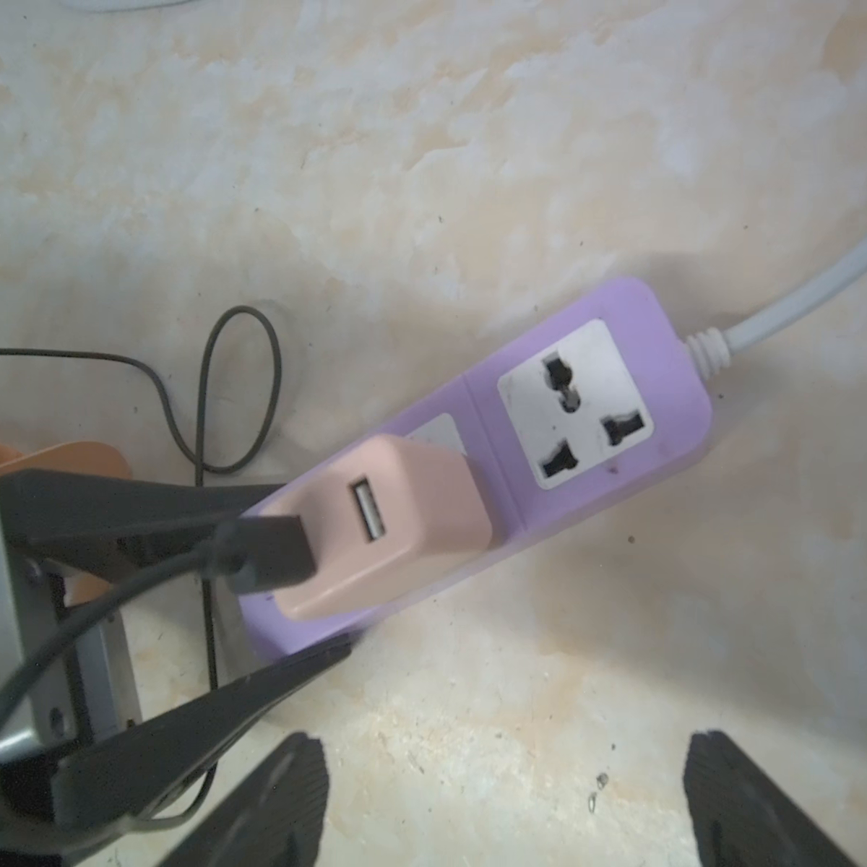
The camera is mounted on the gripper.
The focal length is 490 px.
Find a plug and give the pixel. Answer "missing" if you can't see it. column 397, row 517
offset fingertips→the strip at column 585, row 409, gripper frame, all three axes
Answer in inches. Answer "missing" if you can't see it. right by 0.8; up by 1.6; forward by 2.1
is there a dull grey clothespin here no
